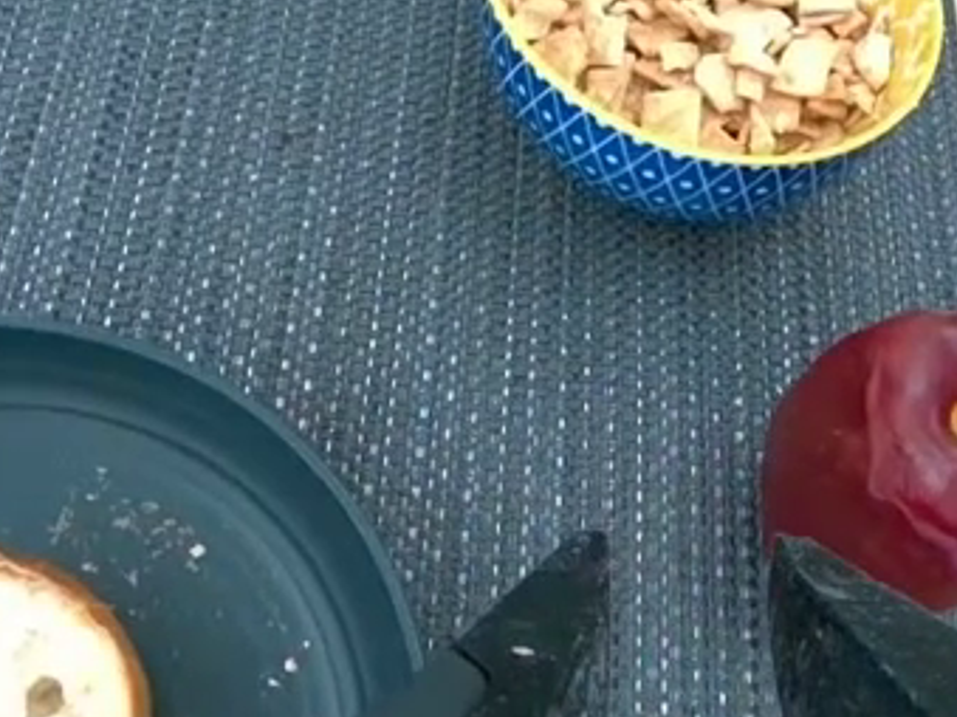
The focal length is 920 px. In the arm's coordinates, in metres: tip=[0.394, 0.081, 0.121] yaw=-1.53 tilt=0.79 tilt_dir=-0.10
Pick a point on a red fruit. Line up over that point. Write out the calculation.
Red fruit: at (930, 470)
Where the gripper would land: (581, 701)
Offset right in the picture: about 0.057 m
Offset up in the picture: about 0.035 m
Picture right, in the arm's axes = (cos(yaw), sin(yaw)) = (cos(-1.53), sin(-1.53)) = (0.041, -0.999)
Picture up, in the arm's axes = (-sin(yaw), cos(yaw)) = (0.999, 0.041)
Move = offset right * picture right + offset up * picture up = 0.057 * (0.041, -0.999) + 0.035 * (0.999, 0.041) = (0.037, -0.056) m
Target = tip + move = (0.394, 0.081) + (0.037, -0.056) = (0.431, 0.025) m
Length of the move = sqrt(0.037^2 + (-0.056)^2) = 0.067 m
Lined up before moving (within 0.02 m)? 0.067 >= 0.02, so no
